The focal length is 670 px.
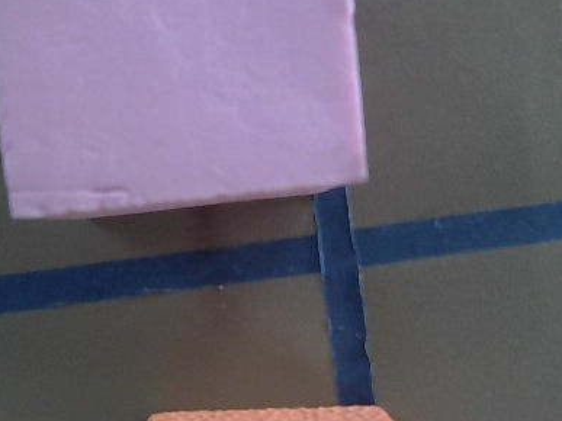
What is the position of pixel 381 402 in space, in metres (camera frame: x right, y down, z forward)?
(0.025, 0.049, 0.171)

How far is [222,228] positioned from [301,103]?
63 millimetres

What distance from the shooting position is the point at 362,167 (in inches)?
4.44

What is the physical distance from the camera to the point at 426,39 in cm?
17.4

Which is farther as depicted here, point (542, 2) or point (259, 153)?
point (542, 2)

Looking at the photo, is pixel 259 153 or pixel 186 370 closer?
pixel 259 153

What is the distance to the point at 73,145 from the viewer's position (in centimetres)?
10.8

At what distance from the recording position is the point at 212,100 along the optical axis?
110 mm

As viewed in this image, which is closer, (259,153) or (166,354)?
(259,153)

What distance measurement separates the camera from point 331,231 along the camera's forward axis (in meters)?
0.17

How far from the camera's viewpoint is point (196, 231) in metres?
0.17

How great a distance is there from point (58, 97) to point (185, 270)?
0.07 m

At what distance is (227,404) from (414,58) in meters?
0.10

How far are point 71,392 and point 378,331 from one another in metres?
0.08

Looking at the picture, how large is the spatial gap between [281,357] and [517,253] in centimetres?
6.5

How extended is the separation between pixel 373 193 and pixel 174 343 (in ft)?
0.20

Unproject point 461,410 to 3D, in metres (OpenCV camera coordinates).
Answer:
(0.046, 0.051, 0.172)

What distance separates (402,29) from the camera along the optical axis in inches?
6.82

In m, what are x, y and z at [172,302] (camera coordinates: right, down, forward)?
(-0.027, 0.023, 0.167)

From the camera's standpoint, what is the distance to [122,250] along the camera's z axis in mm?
166

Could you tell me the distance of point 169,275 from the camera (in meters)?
0.17
